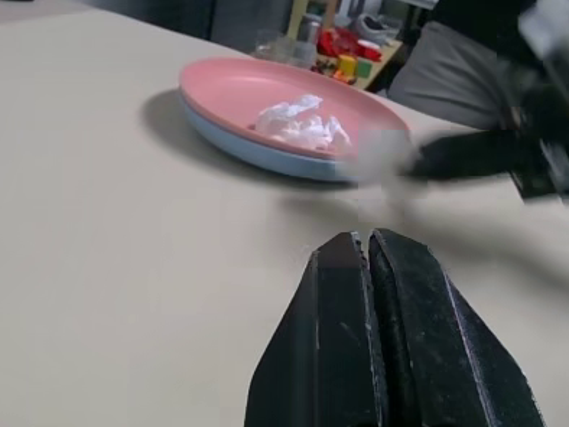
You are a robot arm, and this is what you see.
Q1. distance from camera to the surface at [269, 228]? [millimeters]
A1. 338 mm

Q2. distance from camera to the surface at [420, 54]? [millimeters]
A2. 883 mm

Q3. distance from camera to the surface at [351, 169]? [millimeters]
A3. 373 mm

Q4. distance from camera to the surface at [329, 302]? [millimeters]
A4. 70 mm

